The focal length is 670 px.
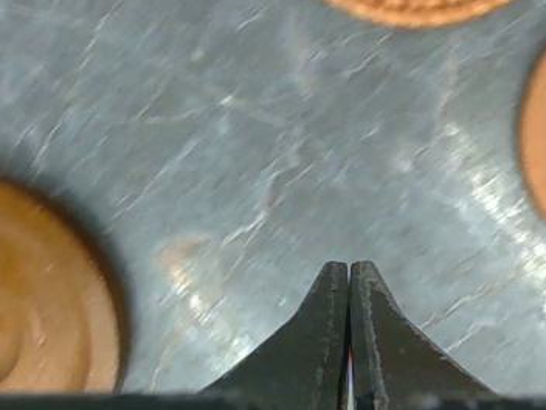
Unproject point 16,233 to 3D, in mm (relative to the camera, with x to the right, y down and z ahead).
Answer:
(-81, 9, 225)

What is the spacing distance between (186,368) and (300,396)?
0.165m

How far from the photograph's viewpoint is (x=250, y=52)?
0.211 metres

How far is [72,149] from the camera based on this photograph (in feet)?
0.744

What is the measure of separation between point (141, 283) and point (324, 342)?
145 mm

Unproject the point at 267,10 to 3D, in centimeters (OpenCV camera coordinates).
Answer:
(-0.1, -6.0, 20.8)

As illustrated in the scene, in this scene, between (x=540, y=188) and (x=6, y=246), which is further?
(x=6, y=246)

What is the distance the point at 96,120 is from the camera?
0.224 metres

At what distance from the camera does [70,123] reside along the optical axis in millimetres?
225

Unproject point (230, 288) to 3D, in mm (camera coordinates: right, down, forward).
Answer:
(-13, 27, 226)

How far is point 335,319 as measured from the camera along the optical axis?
0.106 meters

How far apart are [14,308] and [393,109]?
14.1cm

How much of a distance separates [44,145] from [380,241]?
11.4 cm

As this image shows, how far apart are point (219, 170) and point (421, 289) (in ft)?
0.249

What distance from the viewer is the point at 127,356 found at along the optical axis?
0.771 feet

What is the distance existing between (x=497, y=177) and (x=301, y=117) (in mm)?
65

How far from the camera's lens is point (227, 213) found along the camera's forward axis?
0.222m

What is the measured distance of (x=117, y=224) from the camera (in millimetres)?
229

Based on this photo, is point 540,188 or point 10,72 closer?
point 540,188

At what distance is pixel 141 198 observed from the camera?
0.226 meters

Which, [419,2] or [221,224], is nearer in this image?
[419,2]
